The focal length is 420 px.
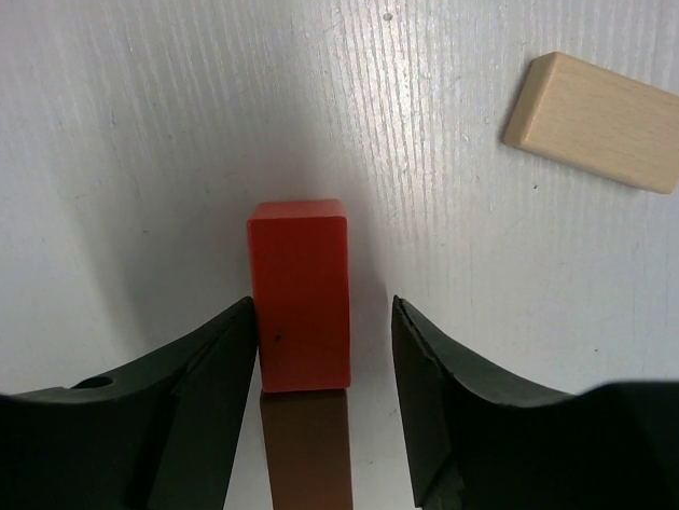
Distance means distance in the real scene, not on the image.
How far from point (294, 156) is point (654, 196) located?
0.446 feet

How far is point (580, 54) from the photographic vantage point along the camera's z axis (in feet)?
0.465

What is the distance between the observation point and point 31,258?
0.499ft

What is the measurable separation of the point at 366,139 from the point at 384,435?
0.125m

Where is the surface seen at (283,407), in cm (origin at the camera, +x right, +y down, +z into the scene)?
(-1.9, 5.2, 14.3)

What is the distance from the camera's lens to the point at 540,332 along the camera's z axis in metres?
0.172

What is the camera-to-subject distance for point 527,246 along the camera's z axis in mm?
161

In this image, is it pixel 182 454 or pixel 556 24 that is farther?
pixel 556 24

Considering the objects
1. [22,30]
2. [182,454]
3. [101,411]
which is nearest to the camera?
[101,411]

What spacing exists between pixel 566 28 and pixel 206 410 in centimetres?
15.8

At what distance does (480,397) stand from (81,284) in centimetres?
15.0

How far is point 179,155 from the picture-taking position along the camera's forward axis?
14.5cm

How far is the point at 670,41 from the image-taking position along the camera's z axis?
0.465ft

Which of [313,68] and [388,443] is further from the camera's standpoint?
[388,443]

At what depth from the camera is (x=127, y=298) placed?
0.520 feet

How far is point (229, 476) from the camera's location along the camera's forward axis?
0.366ft

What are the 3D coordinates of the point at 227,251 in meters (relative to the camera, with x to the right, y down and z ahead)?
(-0.041, -0.001, 0.155)

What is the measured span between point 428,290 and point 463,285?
0.046ft

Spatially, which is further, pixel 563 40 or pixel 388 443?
pixel 388 443

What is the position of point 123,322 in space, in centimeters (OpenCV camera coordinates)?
(-8.3, 2.6, 16.1)

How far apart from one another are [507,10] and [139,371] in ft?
0.489

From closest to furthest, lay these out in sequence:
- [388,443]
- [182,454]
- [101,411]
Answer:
[101,411] < [182,454] < [388,443]

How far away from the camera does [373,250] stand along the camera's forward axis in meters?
0.158
